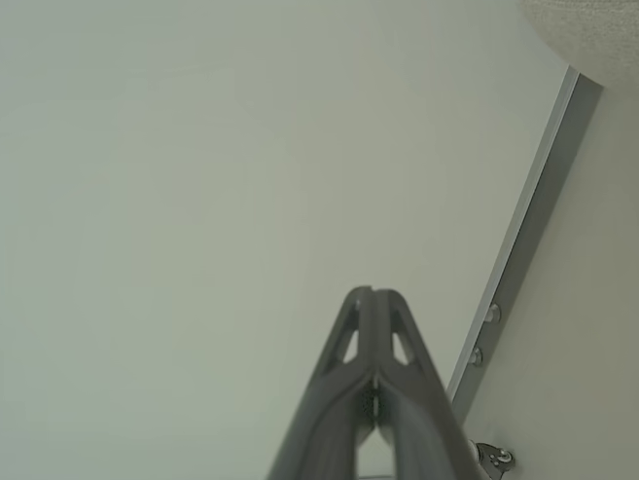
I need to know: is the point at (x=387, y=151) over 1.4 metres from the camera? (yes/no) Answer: no
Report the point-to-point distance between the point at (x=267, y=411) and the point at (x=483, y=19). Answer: 0.650 metres
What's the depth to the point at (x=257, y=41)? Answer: 0.549 metres
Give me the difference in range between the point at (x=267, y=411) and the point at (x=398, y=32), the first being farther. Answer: 0.238 metres
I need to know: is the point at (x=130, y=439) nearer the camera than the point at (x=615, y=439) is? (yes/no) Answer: no
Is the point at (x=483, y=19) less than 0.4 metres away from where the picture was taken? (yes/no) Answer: no
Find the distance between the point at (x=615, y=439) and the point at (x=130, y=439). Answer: 0.713 metres
